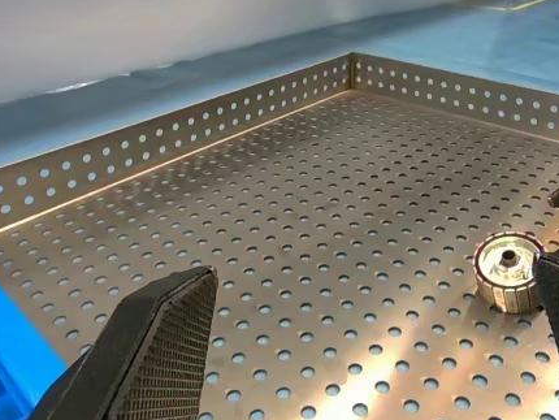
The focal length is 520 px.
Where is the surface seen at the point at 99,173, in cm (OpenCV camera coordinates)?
(-13.5, -2.8, 40.1)

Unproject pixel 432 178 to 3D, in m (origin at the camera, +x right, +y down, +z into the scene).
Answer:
(0.118, -0.024, 0.386)

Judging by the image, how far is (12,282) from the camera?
315 millimetres

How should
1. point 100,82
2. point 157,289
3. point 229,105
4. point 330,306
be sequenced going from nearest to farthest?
point 157,289, point 330,306, point 229,105, point 100,82

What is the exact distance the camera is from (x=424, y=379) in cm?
23.0

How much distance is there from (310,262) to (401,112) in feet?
0.824

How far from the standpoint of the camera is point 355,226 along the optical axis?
1.128 feet

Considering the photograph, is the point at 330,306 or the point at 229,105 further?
the point at 229,105

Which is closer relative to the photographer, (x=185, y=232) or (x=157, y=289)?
(x=157, y=289)

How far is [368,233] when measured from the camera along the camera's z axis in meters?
0.336

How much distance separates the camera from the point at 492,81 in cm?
45.1

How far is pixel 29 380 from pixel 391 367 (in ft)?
0.497

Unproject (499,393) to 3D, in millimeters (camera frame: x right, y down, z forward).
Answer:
(97, 81, 218)

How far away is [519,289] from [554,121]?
245 mm

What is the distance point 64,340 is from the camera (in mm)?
274

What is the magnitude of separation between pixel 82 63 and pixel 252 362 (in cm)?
46.6

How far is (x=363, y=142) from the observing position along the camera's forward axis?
0.452 meters

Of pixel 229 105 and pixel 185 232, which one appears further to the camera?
pixel 229 105

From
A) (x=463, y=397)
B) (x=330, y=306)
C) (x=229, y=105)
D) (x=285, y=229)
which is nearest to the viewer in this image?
(x=463, y=397)

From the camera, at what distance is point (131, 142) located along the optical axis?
1.345 ft

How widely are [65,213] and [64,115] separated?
0.183 metres

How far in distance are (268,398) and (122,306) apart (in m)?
0.162

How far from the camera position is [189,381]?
0.295ft
